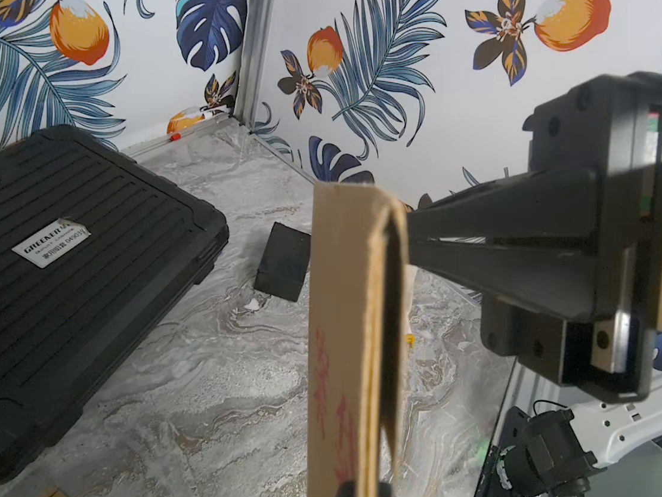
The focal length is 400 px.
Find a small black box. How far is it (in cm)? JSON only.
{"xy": [285, 260], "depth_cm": 61.8}
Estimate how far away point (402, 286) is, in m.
0.075
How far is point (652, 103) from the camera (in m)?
0.123
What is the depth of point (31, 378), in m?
0.366
